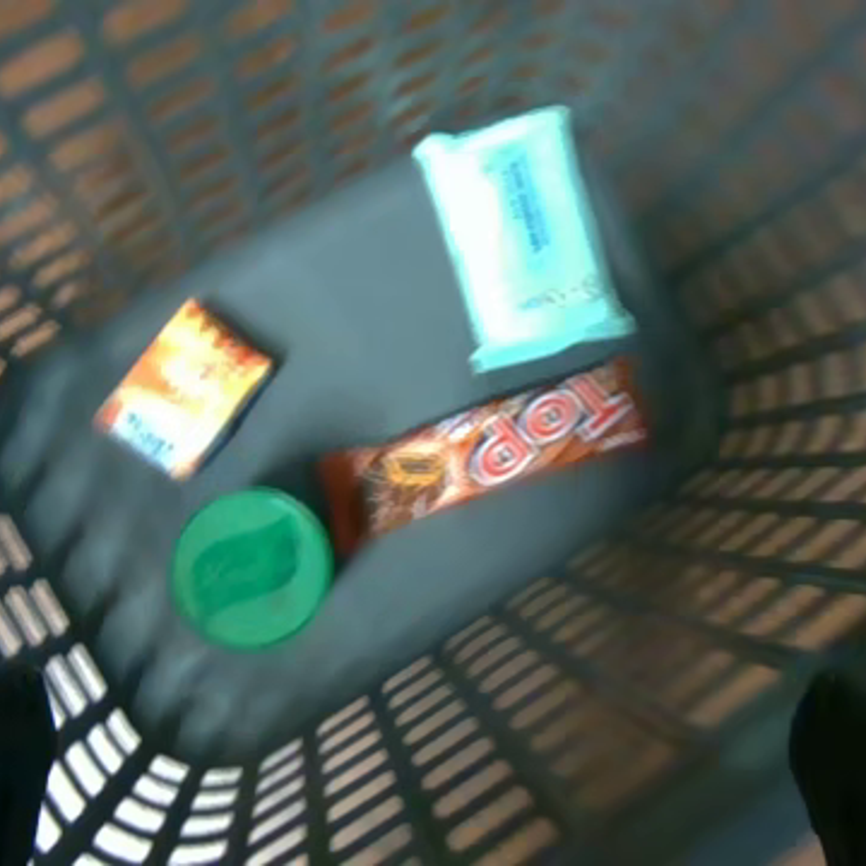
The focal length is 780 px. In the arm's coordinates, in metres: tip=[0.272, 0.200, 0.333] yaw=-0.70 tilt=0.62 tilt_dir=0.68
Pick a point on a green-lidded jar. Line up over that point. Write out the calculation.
Green-lidded jar: at (253, 544)
Going straight down, the gripper lands at: (331, 590)
Gap right in the image: about -0.035 m
Gap up in the image: about 0.021 m
Image right, in the arm's axes = (cos(yaw), sin(yaw)) = (cos(-0.70), sin(-0.70)) = (0.765, -0.644)
Image up, in the arm's axes = (-sin(yaw), cos(yaw)) = (0.644, 0.765)
Move = gap right * image right + gap up * image up = -0.035 * (0.765, -0.644) + 0.021 * (0.644, 0.765) = (-0.013, 0.039) m
Target = tip + move = (0.272, 0.200) + (-0.013, 0.039) = (0.259, 0.239) m
Distance to move = sqrt((-0.013)^2 + 0.039^2) = 0.041 m
Lined up already (within 0.02 m)? 0.041 >= 0.02, so no
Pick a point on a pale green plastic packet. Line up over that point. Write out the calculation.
Pale green plastic packet: at (499, 169)
Going straight down, the gripper lands at: (331, 590)
Gap right in the image: about 0.082 m
Gap up in the image: about 0.221 m
Image right, in the arm's axes = (cos(yaw), sin(yaw)) = (cos(-0.70), sin(-0.70)) = (0.765, -0.644)
Image up, in the arm's axes = (-sin(yaw), cos(yaw)) = (0.644, 0.765)
Move = gap right * image right + gap up * image up = 0.082 * (0.765, -0.644) + 0.221 * (0.644, 0.765) = (0.205, 0.116) m
Target = tip + move = (0.272, 0.200) + (0.205, 0.116) = (0.477, 0.316) m
Distance to move = sqrt(0.205^2 + 0.116^2) = 0.236 m
Lined up already (within 0.02 m)? 0.236 >= 0.02, so no
